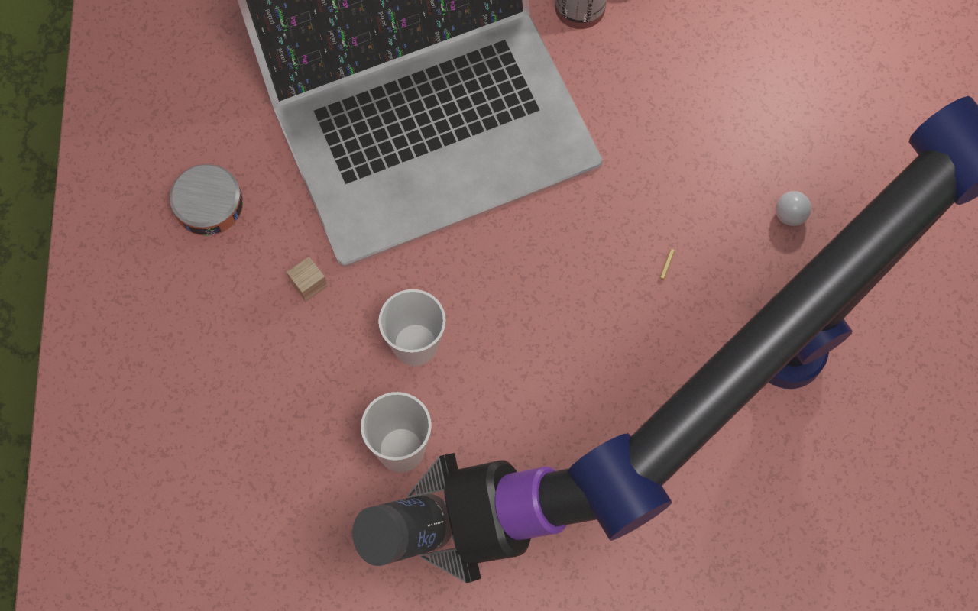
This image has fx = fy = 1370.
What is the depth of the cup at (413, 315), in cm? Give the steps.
True size ≈ 8.3 cm
Opposite edges: (399, 359), (422, 291)
Size in the image = sqrt((422 - 399)^2 + (359 - 291)^2) = 72 px
Depth = focal length * true size / size in the image = 1370 * 8.3 / 72 = 157.9 cm
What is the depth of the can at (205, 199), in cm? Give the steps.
True size ≈ 8.9 cm
Opposite edges: (193, 167), (219, 233)
Size in the image = sqrt((219 - 193)^2 + (233 - 167)^2) = 71 px
Depth = focal length * true size / size in the image = 1370 * 8.9 / 71 = 171.7 cm
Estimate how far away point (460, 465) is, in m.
1.586
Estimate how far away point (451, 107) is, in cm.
173.4
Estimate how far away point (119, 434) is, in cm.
159.7
